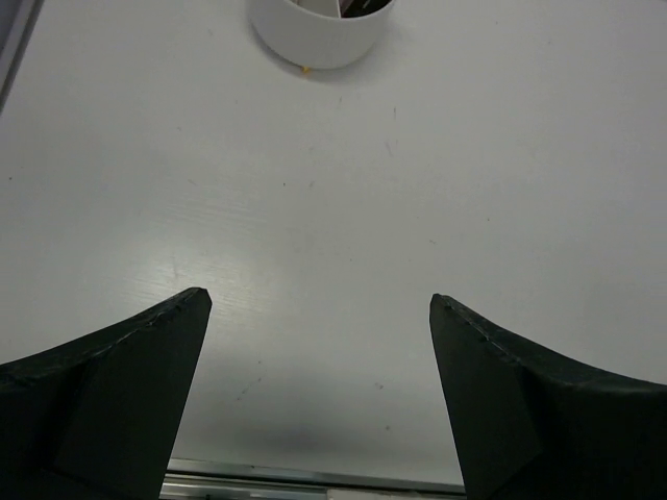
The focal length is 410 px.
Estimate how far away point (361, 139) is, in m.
0.445
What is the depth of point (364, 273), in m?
0.417
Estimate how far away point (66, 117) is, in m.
0.379
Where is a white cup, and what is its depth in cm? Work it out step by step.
Pixel: (316, 41)
Edge pixels: (257, 34), (380, 34)
Size in the image = 380 - 257 = 123 px
True size ≈ 12.4 cm
Distance from the camera = focal length * true size / size in the image = 410 * 12.4 / 123 = 41.3 cm
